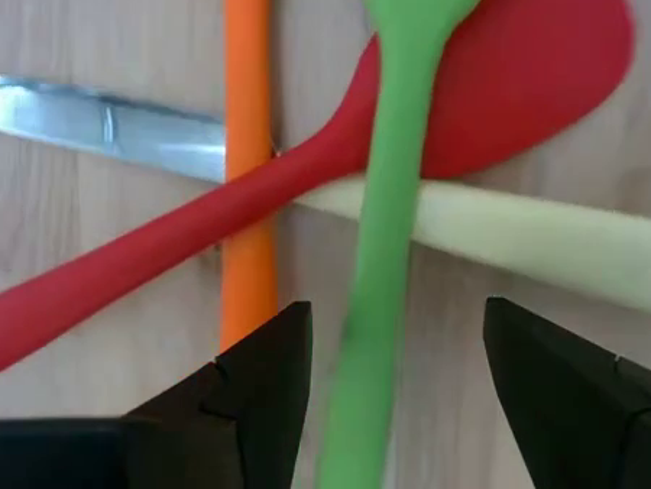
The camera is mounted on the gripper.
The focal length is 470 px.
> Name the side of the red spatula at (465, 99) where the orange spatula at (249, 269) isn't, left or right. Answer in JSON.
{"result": "right"}
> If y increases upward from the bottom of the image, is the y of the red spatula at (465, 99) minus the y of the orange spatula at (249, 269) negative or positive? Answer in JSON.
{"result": "positive"}
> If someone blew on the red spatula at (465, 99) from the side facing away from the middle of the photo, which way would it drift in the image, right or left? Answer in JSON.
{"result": "left"}
